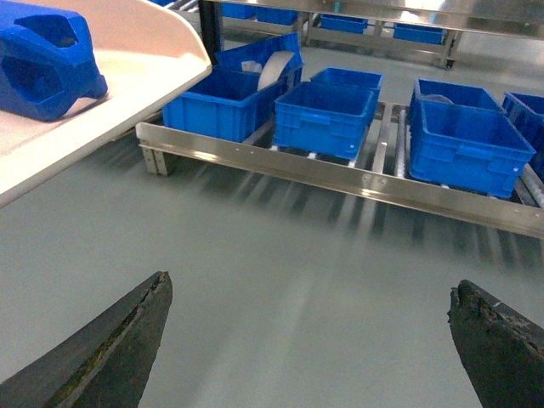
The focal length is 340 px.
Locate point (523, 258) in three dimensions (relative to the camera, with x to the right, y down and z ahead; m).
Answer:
(0.951, 0.184, 1.311)

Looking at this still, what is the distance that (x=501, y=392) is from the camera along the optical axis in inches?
3.03

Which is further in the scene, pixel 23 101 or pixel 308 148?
pixel 308 148

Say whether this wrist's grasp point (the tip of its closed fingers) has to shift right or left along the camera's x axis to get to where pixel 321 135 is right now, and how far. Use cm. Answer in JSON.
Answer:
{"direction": "right", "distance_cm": 15.3}

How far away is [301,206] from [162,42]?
1.30m

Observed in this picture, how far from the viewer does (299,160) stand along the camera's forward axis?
1.18 meters

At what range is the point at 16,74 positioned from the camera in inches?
7.23

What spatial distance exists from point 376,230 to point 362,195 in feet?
0.99

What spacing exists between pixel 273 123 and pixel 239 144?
26.2 centimetres

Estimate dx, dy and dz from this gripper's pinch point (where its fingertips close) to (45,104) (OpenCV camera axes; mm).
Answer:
(-138, -83, 88)

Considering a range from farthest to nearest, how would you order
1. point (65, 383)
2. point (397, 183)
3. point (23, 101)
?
point (397, 183)
point (23, 101)
point (65, 383)

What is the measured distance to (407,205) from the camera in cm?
114.6

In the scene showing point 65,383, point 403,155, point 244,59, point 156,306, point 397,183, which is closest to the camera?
point 65,383

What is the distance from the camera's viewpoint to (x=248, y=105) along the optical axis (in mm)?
1233

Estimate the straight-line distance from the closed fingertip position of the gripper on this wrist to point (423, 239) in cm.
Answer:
141.1

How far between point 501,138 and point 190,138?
3.773 feet

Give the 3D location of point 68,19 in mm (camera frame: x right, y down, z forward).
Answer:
(-115, -106, 187)

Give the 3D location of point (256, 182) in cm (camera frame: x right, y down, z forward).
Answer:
(-10.3, -14.2, 167.7)

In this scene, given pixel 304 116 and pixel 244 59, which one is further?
pixel 244 59

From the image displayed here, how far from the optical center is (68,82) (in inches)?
7.35

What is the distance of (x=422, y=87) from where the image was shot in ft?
5.73

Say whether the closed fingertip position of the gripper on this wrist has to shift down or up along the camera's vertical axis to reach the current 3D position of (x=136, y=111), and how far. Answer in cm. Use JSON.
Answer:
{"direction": "up", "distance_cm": 8.5}

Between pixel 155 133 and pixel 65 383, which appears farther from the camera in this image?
pixel 155 133

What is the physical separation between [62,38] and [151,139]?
124.9cm

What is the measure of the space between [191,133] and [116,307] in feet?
4.18

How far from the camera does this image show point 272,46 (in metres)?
1.61

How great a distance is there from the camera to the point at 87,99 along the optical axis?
21.4 cm
